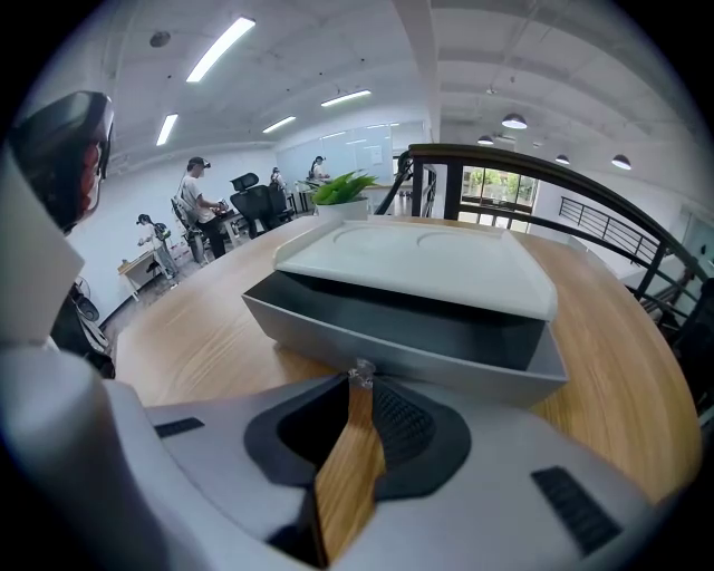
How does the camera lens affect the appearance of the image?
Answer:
The image shows strong wide-angle distortion, with curved lines and dark corners.
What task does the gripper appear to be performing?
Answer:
The gripper appears to be opening or closing a grey container with a pale top.
What's the z-distance of the pale lid near 424,264 from the camera in centimeters?
Answer:
roughly 13.6cm
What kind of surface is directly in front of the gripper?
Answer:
A wood-grain tabletop
